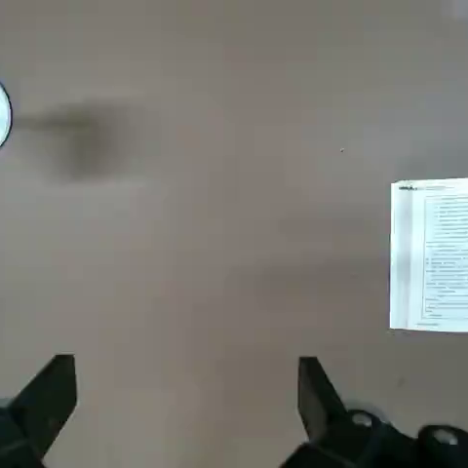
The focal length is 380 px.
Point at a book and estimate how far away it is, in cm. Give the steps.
Location: (455, 226)
Edges: (454, 179), (454, 331)
Size in pixels = 331 - 179 = 152 px
Actual size: about 23.7 cm
Distance = focal length * actual size / size in pixels = 380 * 23.7 / 152 = 59.2 cm
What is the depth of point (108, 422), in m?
0.640
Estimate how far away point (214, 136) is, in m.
0.582
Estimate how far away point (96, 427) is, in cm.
64.1
